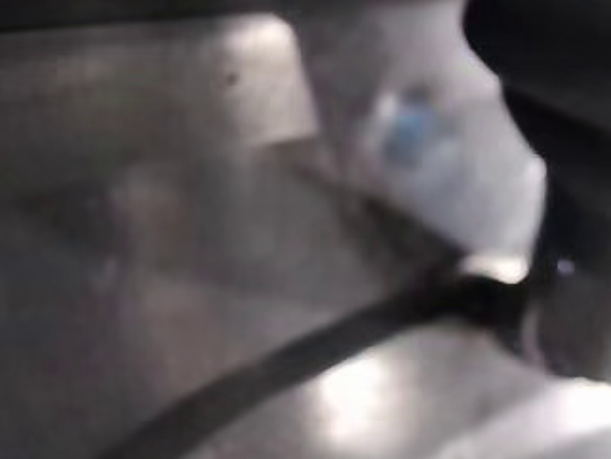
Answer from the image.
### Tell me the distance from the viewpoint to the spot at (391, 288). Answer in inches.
The depth is 4.0 in.

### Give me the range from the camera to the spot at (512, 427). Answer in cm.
It's 11.4 cm away.

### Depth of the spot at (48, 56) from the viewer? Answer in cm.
7.0 cm.

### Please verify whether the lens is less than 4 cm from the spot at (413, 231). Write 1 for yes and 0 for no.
0

